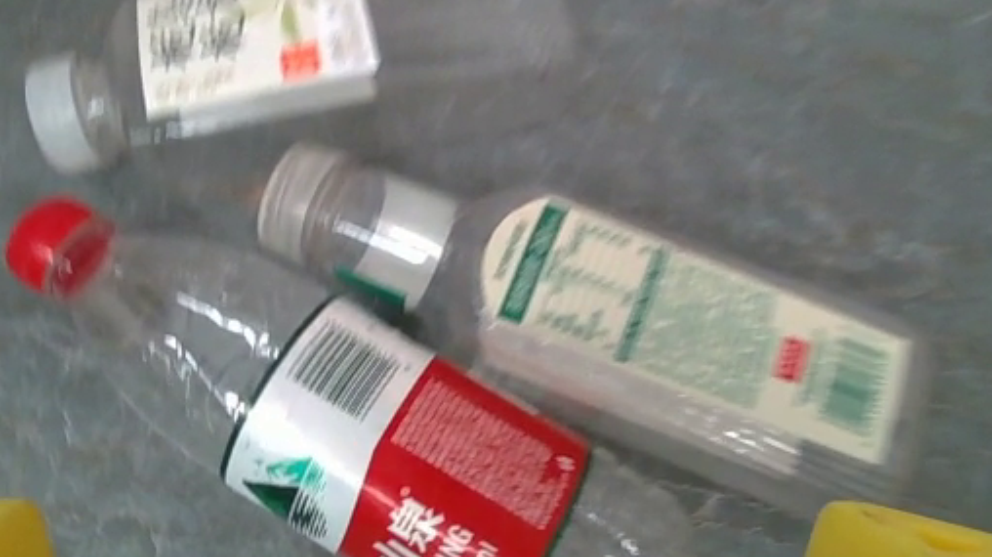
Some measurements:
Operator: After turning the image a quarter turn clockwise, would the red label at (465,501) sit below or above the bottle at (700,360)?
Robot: above
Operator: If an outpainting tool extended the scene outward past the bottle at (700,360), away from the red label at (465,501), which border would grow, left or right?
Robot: right
